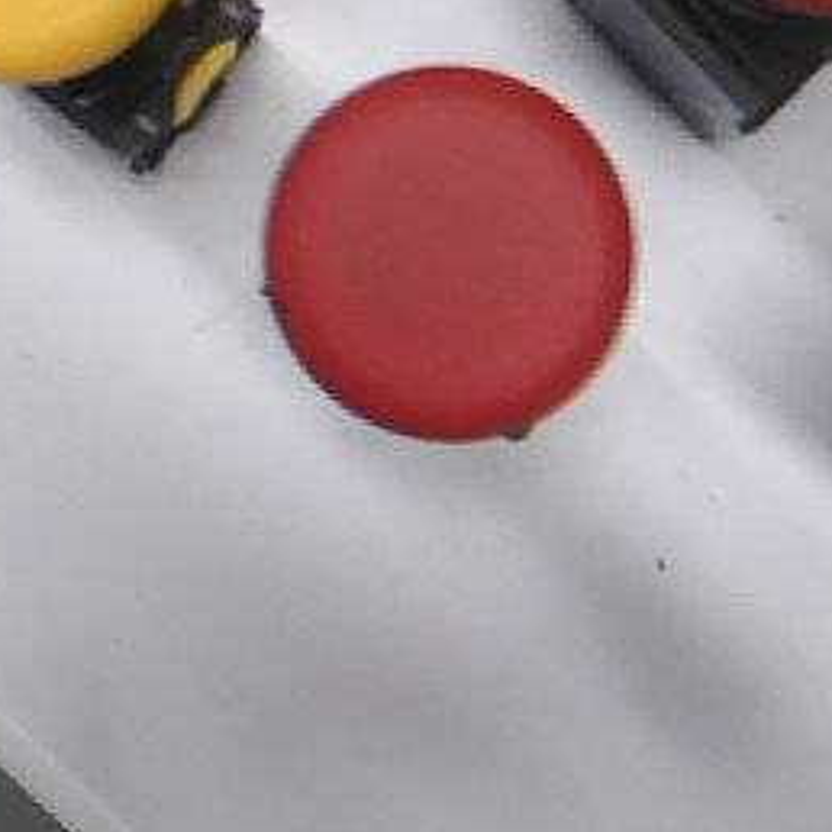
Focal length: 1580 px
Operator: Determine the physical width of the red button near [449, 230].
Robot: 3.7 centimeters
